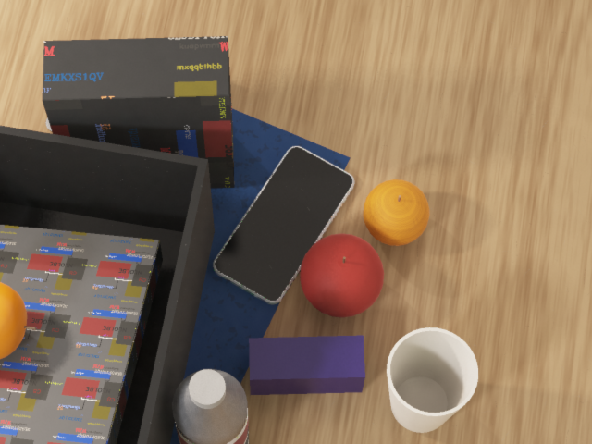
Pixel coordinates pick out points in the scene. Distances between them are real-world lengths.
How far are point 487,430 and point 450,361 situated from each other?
89 millimetres

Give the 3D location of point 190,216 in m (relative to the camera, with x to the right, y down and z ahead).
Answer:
(-0.092, -0.004, 1.239)

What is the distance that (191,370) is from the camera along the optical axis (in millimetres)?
1362

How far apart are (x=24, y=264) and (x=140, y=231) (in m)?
0.144

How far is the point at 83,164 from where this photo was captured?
4.259 feet

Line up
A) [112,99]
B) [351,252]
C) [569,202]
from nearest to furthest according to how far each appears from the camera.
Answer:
[112,99], [351,252], [569,202]

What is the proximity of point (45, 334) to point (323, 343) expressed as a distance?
25.5cm

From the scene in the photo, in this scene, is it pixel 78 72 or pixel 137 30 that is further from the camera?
pixel 137 30

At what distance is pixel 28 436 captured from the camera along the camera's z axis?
1188 mm

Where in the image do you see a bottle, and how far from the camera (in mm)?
[211, 409], 1176 mm

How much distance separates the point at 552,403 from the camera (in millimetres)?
1356

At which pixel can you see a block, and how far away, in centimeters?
(306,364), 131.2 centimeters

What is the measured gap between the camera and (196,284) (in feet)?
4.376

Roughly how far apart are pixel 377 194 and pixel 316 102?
15.0cm

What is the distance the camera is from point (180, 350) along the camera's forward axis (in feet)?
4.246

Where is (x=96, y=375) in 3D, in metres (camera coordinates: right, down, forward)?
(-0.172, 0.132, 1.227)

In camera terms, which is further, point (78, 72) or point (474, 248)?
point (474, 248)

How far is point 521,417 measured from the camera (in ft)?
4.431

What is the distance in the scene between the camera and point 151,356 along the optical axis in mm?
1363
